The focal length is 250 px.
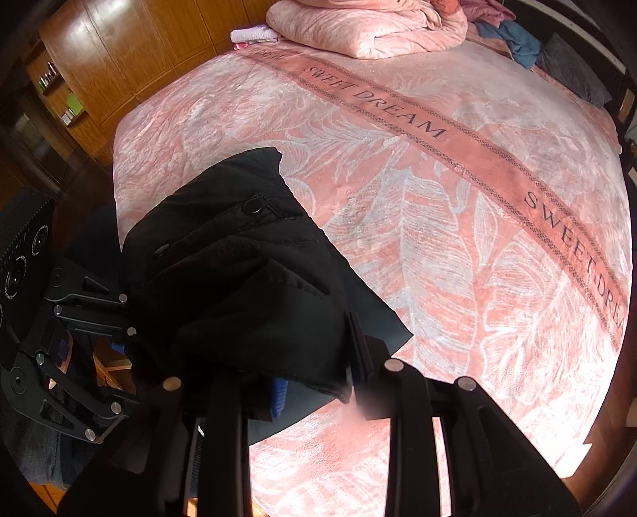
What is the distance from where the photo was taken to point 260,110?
1.432 ft

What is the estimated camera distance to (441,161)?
0.314 metres

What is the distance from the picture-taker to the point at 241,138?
0.403 meters

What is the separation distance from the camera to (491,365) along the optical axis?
20.0 cm

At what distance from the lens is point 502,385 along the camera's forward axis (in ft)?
0.616

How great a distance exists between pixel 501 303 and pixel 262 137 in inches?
17.66

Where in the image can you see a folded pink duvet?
(366, 28)

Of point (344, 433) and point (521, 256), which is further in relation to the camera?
point (521, 256)

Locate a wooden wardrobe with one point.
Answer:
(131, 47)

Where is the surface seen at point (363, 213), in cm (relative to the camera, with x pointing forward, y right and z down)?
(29.5, 5.3, -5.8)

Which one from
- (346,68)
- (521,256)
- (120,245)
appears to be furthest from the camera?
(346,68)

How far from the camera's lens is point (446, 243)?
0.262 m

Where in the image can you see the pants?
(238, 286)

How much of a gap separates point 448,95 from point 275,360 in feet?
1.977

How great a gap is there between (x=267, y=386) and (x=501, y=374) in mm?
264

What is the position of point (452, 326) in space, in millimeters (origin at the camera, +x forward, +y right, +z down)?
(225, 140, 70)

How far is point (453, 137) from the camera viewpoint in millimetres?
336

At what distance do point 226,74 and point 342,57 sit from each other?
38.3cm

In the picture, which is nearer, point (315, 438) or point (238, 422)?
point (238, 422)

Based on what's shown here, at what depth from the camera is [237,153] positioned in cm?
38.5
